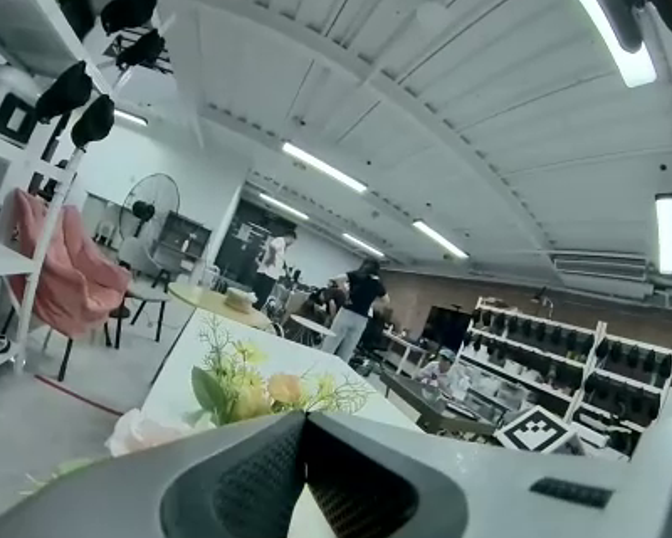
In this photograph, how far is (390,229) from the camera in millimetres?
4858

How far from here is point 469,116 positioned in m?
2.028

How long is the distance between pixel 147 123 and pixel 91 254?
3599 millimetres

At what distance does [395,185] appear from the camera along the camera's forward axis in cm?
375.9

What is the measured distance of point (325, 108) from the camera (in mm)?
2643

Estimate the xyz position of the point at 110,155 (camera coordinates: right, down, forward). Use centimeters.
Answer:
(-376.6, -206.7, 317.1)

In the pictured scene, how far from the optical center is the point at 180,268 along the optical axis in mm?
3802

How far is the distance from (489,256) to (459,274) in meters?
0.681

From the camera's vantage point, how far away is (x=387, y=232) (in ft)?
16.209

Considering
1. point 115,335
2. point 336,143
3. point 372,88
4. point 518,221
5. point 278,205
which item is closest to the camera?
point 115,335

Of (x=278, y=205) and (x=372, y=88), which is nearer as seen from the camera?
(x=372, y=88)

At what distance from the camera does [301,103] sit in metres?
2.671

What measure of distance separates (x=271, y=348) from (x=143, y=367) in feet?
4.545

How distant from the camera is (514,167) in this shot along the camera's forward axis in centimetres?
231.6

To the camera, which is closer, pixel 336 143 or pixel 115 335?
pixel 115 335

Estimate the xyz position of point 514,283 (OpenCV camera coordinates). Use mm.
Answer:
(3083, 198, 4004)

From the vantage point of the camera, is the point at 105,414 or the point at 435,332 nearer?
the point at 105,414

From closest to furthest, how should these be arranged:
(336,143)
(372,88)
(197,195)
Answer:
(372,88) → (336,143) → (197,195)

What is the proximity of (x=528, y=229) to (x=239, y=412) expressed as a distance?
3653mm

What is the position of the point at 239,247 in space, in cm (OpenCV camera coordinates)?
(-176.0, -40.7, 442.9)

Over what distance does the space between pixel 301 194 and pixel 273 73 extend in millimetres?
2523

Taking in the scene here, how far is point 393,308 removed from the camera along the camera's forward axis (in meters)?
5.617

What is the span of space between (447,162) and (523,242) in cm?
194.9
